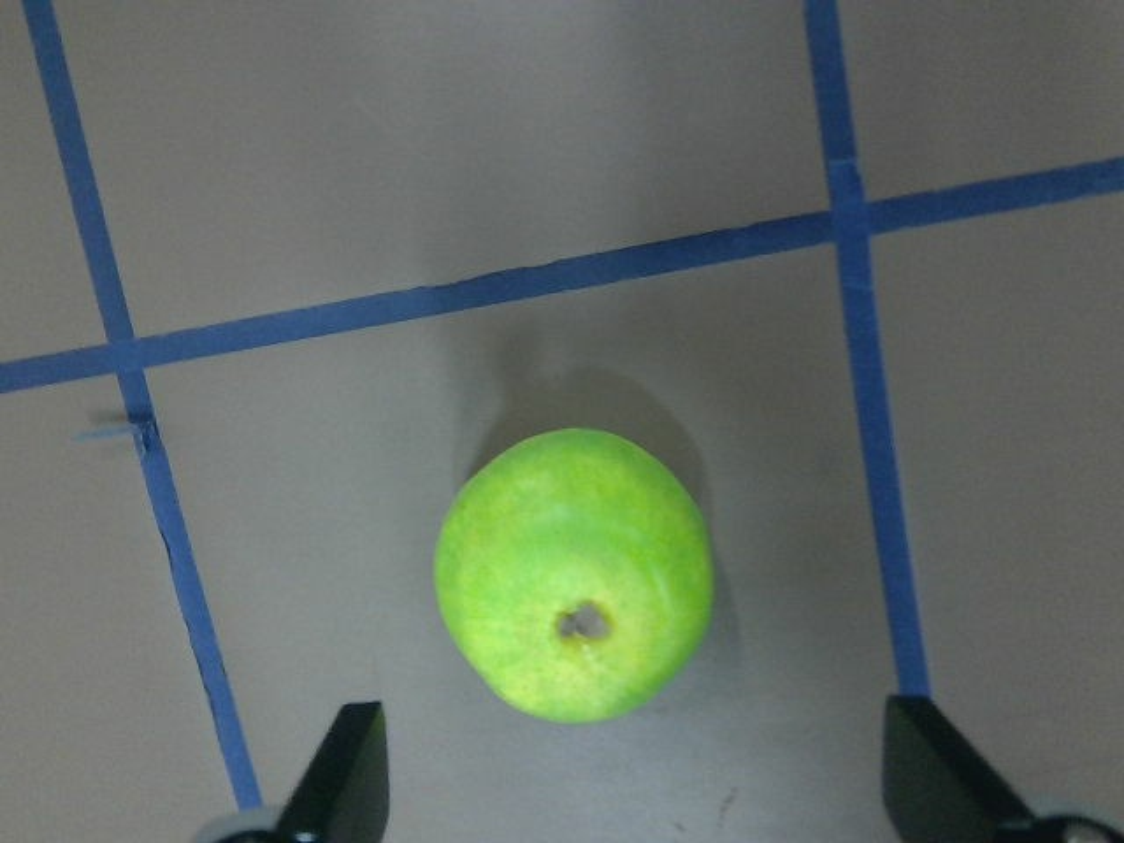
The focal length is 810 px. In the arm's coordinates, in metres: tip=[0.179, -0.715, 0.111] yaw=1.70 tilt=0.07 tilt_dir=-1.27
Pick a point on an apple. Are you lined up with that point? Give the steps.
Apple: at (575, 575)
Spot straight below the gripper: (630, 627)
Offset right in the picture ≈ -0.013 m
Offset up in the picture ≈ 0.014 m
Picture right, in the arm's axes = (cos(yaw), sin(yaw)) = (cos(1.70), sin(1.70)) = (-0.129, 0.992)
Picture up, in the arm's axes = (-sin(yaw), cos(yaw)) = (-0.992, -0.129)
Move = offset right × picture right + offset up × picture up = -0.013 × (-0.129, 0.992) + 0.014 × (-0.992, -0.129) = (-0.012, -0.015) m
Target = tip + move = (0.179, -0.715) + (-0.012, -0.015) = (0.167, -0.730) m
Length of the move = √((-0.012)² + (-0.015)²) = 0.019 m
Lined up (within 0.02 m)? 0.019 < 0.02, so yes
